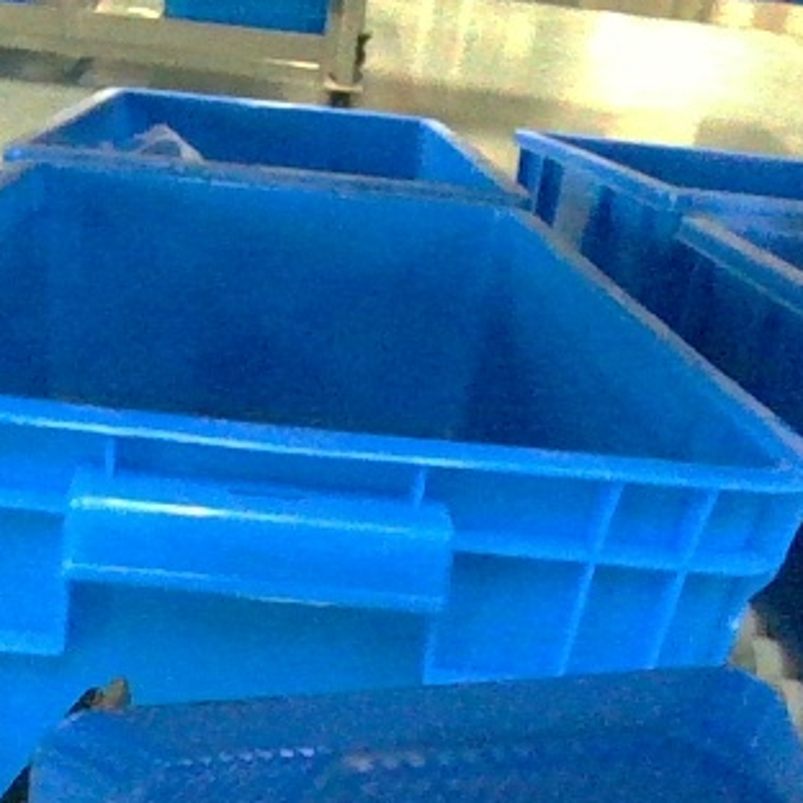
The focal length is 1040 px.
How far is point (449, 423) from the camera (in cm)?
70.1
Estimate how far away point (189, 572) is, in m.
0.27
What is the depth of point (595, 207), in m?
0.84
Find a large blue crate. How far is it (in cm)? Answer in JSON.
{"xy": [253, 446], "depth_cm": 26.2}
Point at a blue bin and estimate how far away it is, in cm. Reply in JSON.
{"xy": [276, 137], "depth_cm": 109.0}
